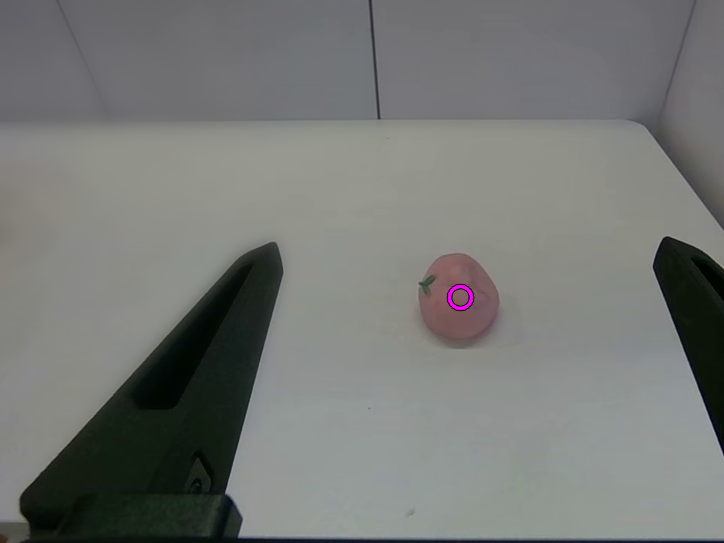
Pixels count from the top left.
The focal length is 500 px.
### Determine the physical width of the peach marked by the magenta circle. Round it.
Best guess: 8 centimeters.

